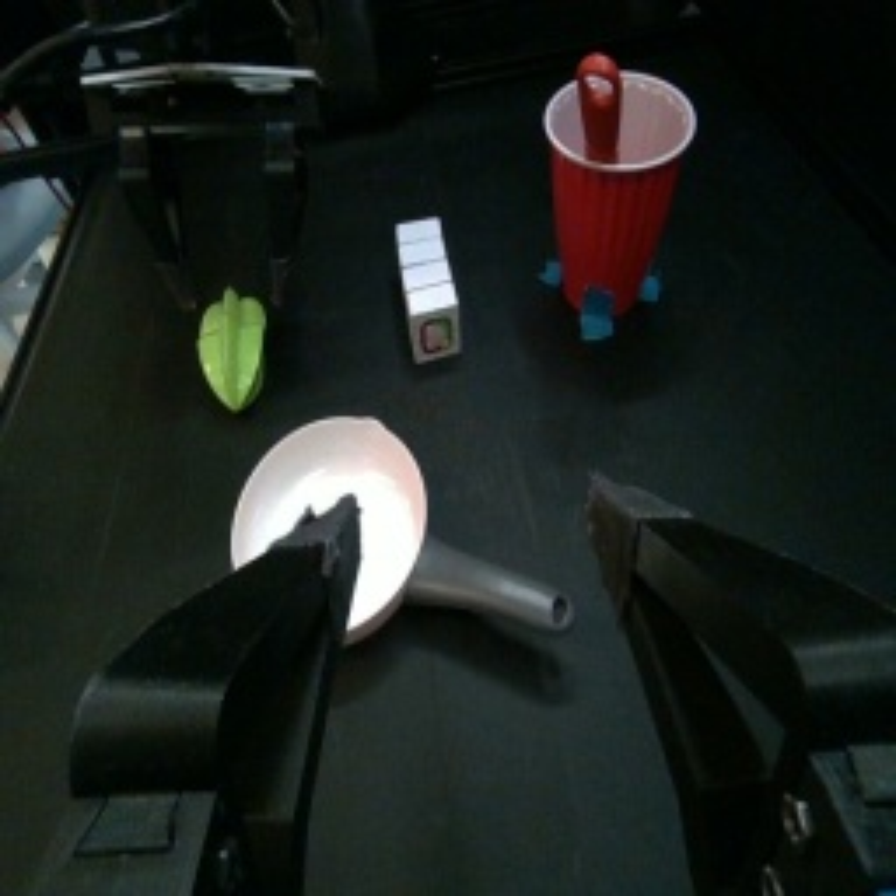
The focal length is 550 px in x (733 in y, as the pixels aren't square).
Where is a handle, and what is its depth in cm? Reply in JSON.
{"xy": [484, 586], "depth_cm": 30.0}
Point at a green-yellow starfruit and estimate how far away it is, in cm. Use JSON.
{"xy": [239, 344], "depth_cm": 41.1}
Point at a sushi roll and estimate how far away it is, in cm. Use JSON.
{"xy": [428, 288], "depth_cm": 40.7}
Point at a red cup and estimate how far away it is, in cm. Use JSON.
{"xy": [614, 176], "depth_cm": 34.2}
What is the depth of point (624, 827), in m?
0.259
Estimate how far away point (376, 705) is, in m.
0.300
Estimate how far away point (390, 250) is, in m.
0.497
